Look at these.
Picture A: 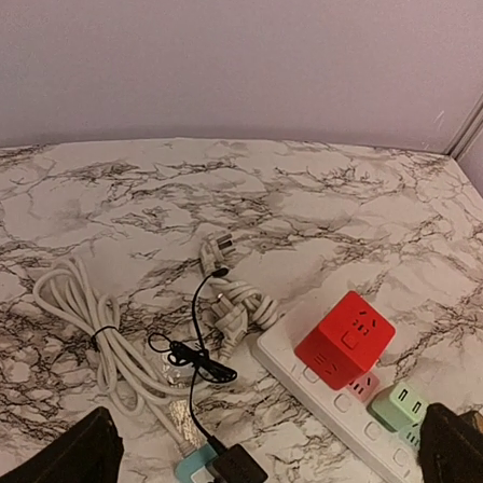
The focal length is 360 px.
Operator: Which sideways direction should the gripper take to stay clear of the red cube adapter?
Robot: left
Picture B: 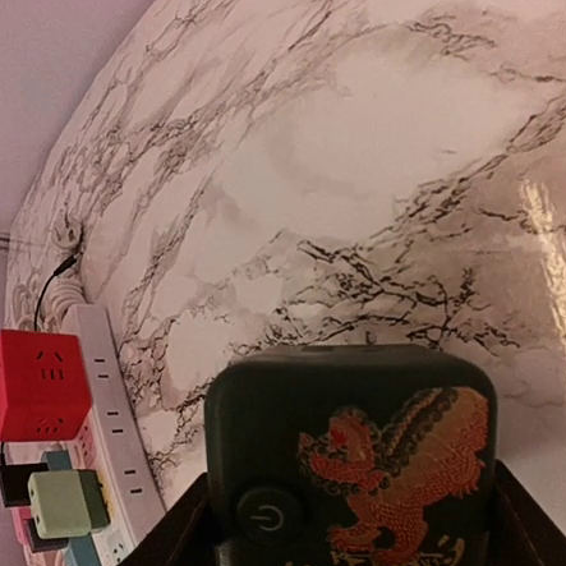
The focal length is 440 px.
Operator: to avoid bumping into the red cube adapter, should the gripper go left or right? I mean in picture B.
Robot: right
